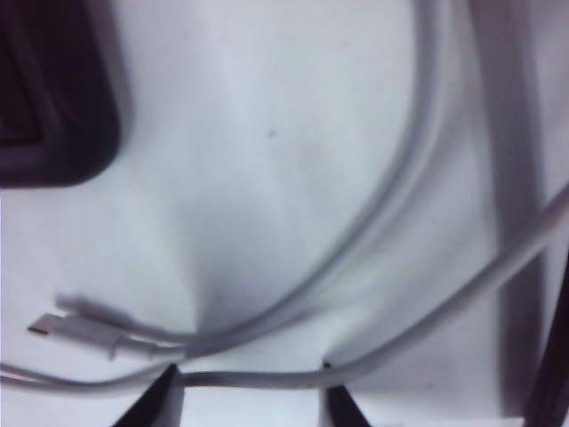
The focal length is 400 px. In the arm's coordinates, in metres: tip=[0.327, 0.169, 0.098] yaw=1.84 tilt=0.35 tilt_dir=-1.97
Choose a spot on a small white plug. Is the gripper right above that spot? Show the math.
Small white plug: at (75, 327)
Going straight down, the gripper lands at: (267, 342)
Gap right in the image ≈ -0.052 m
Gap up in the image ≈ -0.001 m
Image right, in the arm's axes = (cos(yaw), sin(yaw)) = (cos(1.84), sin(1.84)) = (-0.266, 0.964)
Image up, in the arm's axes = (-sin(yaw), cos(yaw)) = (-0.964, -0.266)
Move = gap right × image right + gap up × image up = -0.052 × (-0.266, 0.964) + (-0.001) × (-0.964, -0.266) = (0.015, -0.050) m
New position = tip + move = (0.327, 0.169) + (0.015, -0.050) = (0.342, 0.119) m
Length of the move = √(0.015² + (-0.050)²) = 0.052 m
Lined up (within 0.02 m)? 0.052 ≥ 0.02, so no
